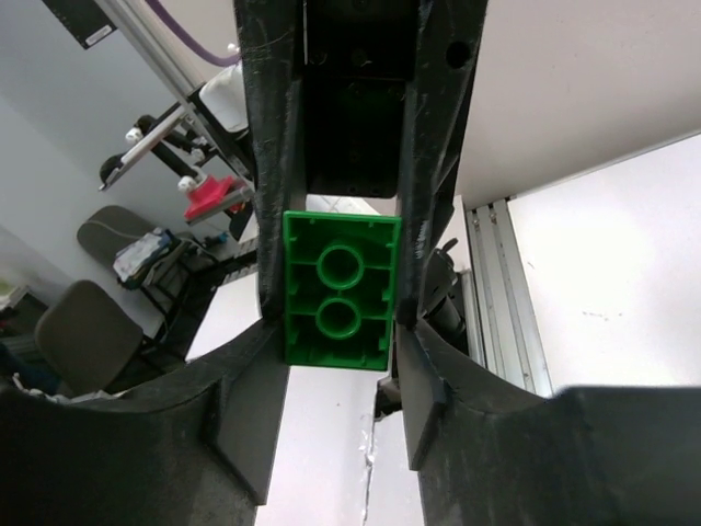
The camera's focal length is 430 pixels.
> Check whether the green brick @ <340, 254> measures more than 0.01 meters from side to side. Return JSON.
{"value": true}
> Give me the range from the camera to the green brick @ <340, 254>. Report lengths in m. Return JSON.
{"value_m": 0.124}
